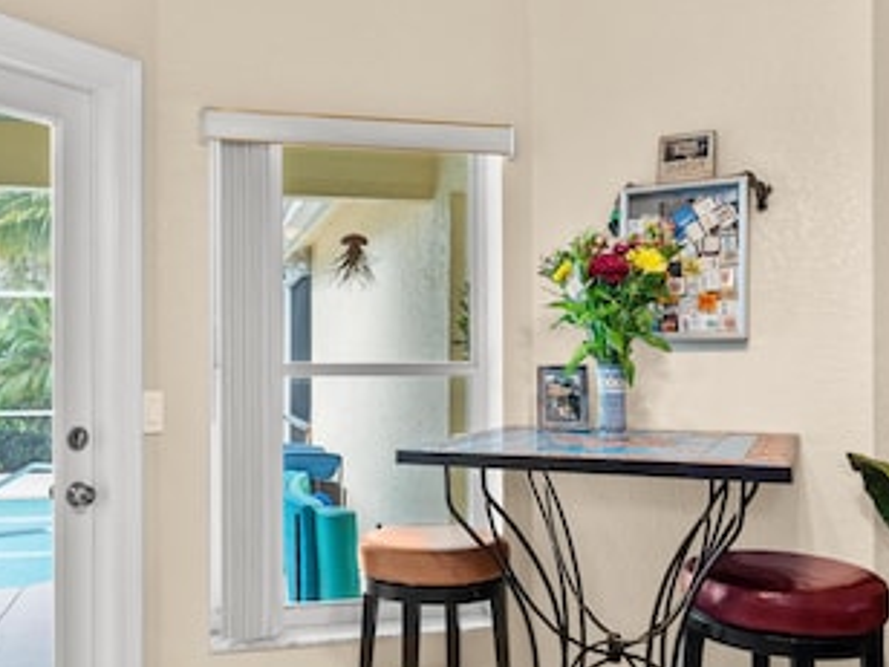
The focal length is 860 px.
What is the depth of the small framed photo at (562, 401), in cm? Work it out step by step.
Edge pixels: (562, 364), (562, 431)
Physical size: about 20.6 cm
Size in pixels = 431 - 364 = 67 px
Depth = focal length * physical size / size in pixels = 860 * 20.6 / 67 = 264.4 cm
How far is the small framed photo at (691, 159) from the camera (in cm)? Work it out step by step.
Edge pixels: (657, 154), (717, 154)
Physical size: about 18.1 cm
Size in pixels = 717 - 657 = 60 px
Depth = focal length * physical size / size in pixels = 860 * 18.1 / 60 = 259.4 cm
